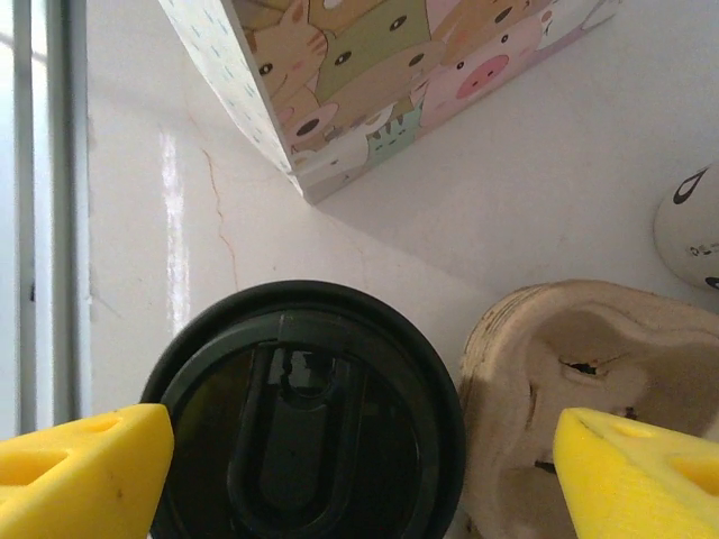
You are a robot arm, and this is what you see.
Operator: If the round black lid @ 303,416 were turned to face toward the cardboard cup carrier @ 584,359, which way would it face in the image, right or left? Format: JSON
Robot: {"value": "right"}
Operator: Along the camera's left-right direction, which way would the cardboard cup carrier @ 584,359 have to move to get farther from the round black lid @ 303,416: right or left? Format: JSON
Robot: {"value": "right"}
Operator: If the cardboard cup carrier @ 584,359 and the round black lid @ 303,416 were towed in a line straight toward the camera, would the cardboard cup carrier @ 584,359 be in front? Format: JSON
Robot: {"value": "no"}
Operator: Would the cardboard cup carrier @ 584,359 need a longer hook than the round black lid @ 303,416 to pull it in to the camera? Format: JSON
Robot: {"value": "yes"}
